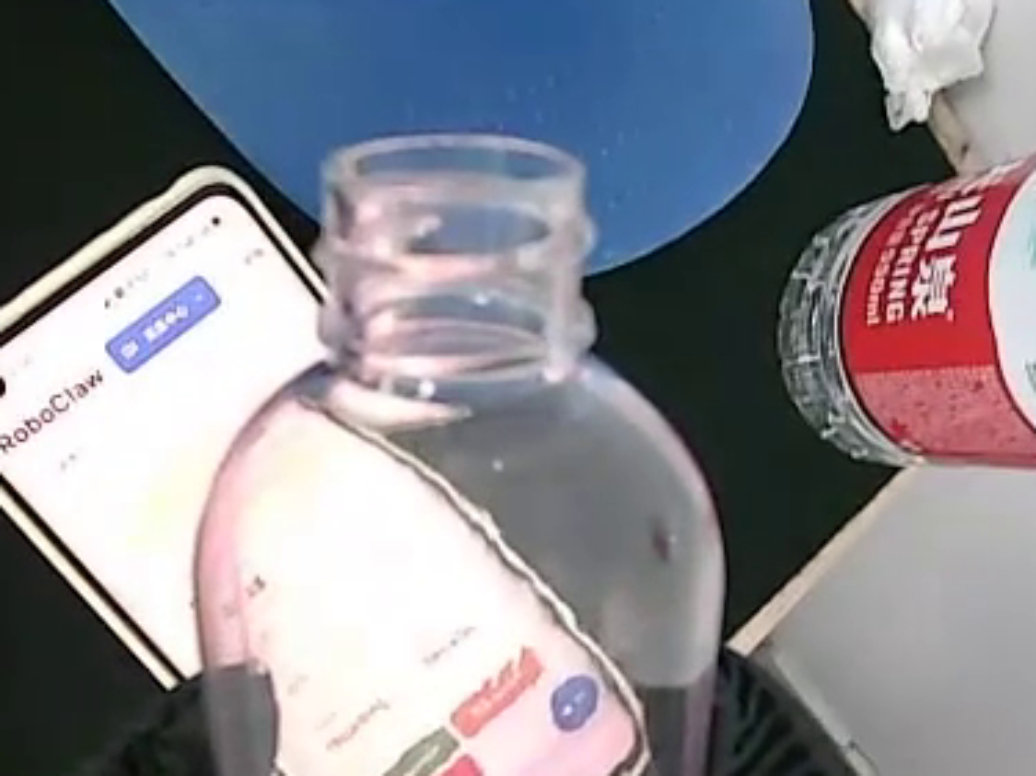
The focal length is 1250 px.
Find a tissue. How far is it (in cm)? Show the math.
Position in the image: (929, 4)
Edge pixels: (871, 42), (982, 42)
Size in the image = 982 - 871 = 111 px
True size ~ 2.5 cm
Distance from the camera = focal length * true size / size in the image = 1250 * 2.5 / 111 = 28.2 cm
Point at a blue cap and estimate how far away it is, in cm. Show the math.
Position in the image: (617, 17)
Edge pixels: (169, 70), (808, 70)
Size in the image = 808 - 169 = 639 px
True size ~ 13.2 cm
Distance from the camera = focal length * true size / size in the image = 1250 * 13.2 / 639 = 25.8 cm
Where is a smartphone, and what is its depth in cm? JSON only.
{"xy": [95, 399], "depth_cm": 24.5}
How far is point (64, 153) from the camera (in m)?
0.243
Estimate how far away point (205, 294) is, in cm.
25.0
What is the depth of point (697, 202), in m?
0.260
